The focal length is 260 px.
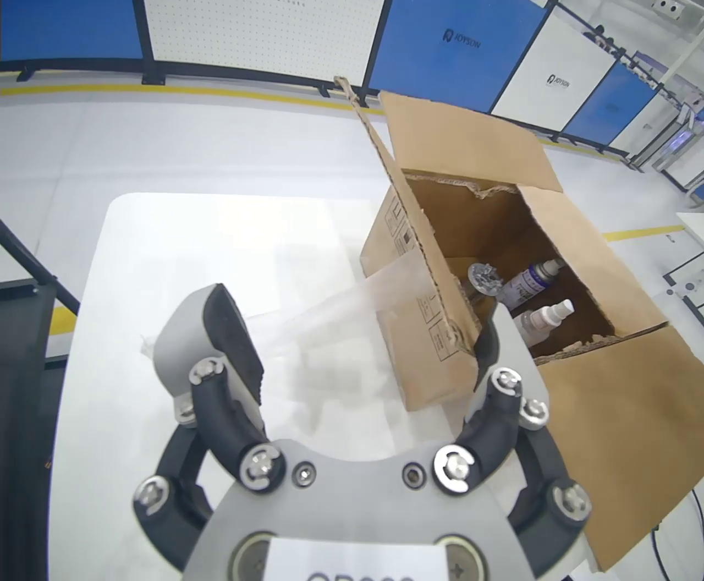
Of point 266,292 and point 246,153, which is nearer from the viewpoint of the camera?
point 266,292

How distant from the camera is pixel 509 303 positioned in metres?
0.417

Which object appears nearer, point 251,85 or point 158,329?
point 158,329

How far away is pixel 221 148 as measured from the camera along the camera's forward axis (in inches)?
55.50

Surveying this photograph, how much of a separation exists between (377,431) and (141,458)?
0.230 meters

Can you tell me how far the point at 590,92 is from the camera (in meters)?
2.592

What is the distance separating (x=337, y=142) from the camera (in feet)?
5.762

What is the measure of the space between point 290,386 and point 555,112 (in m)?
3.985

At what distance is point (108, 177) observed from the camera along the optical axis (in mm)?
1113

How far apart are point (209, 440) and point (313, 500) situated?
0.032 metres

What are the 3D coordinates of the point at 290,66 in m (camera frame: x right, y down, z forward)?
(-0.478, -1.588, 1.783)

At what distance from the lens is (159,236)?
351 mm

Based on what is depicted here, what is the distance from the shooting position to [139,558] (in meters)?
0.187

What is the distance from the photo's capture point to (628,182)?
10.760 ft

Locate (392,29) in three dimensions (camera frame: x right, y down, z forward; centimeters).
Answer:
(24.7, -186.3, 176.5)

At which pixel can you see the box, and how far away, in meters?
(495,165), 0.356 meters

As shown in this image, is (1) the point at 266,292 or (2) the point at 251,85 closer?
(1) the point at 266,292

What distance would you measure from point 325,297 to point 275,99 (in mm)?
2081
